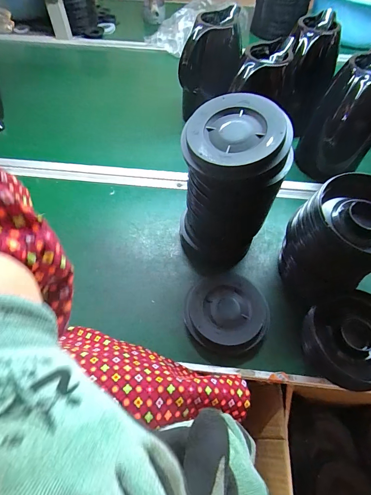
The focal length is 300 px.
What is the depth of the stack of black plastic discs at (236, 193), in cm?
41.9
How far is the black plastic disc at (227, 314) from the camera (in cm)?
43.6
